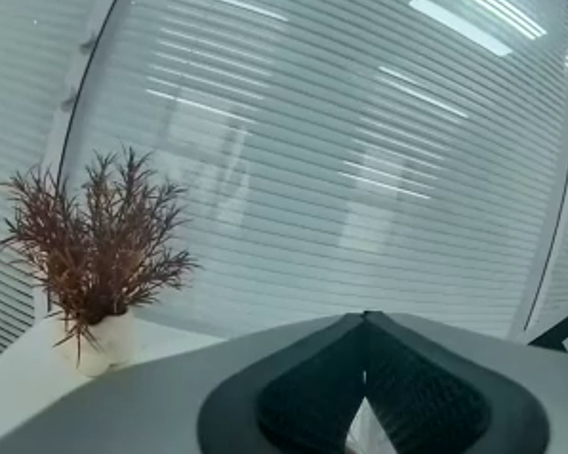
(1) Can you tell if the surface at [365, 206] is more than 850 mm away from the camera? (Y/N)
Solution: N
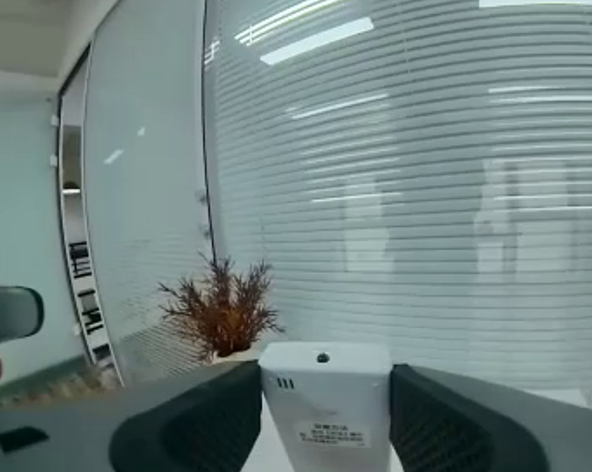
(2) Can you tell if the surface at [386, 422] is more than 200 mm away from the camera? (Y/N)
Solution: N
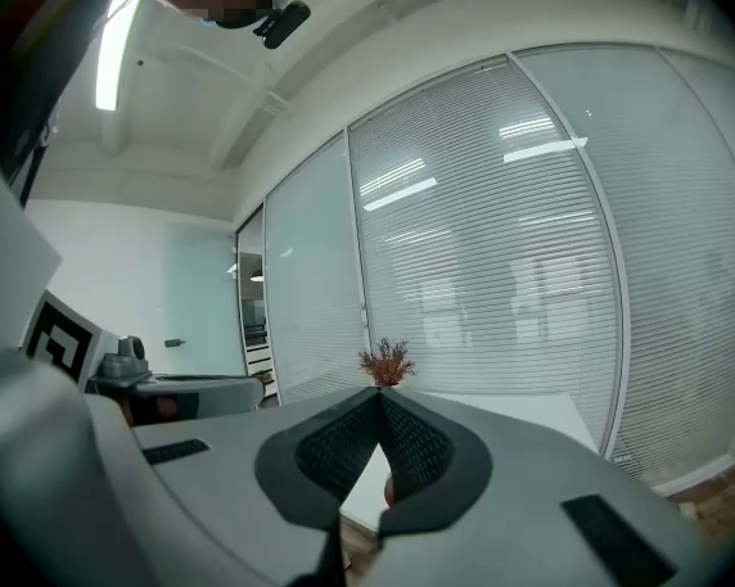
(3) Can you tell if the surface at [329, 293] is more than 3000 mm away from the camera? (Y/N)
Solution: N
